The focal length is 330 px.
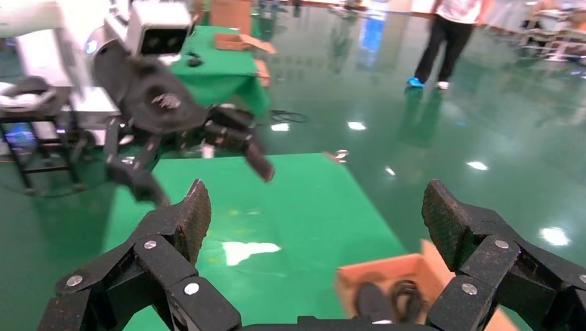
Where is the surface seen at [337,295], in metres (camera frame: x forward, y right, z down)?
(0.594, 0.082, 0.236)

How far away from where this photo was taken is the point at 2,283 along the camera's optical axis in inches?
52.60

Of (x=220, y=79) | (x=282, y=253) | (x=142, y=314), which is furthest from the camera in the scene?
(x=220, y=79)

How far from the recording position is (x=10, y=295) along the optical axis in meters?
1.30

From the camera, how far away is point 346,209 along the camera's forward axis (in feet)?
2.64

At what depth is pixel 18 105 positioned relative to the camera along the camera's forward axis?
1460 mm

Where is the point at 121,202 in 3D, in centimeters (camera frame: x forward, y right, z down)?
(72.9, -38.2, 8.2)

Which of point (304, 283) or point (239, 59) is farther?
point (239, 59)

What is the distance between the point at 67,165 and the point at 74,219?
314 mm

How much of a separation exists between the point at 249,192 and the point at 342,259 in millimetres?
281

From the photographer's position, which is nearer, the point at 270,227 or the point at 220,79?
the point at 270,227

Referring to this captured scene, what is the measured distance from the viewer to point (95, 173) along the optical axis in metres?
1.98

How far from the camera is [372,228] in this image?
0.77 meters

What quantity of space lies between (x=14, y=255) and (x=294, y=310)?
1.53 m

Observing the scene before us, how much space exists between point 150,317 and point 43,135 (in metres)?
1.82

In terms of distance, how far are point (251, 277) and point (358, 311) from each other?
0.656ft

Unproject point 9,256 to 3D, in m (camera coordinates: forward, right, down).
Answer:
(1.437, -1.250, 0.403)

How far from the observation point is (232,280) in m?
0.60

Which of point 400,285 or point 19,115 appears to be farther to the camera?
point 19,115

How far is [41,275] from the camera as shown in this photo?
4.546 feet

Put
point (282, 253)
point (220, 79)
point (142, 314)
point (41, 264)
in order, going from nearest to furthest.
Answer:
point (142, 314) < point (282, 253) < point (41, 264) < point (220, 79)

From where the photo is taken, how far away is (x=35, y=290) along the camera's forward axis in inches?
52.12

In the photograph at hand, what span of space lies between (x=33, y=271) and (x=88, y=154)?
91.3cm
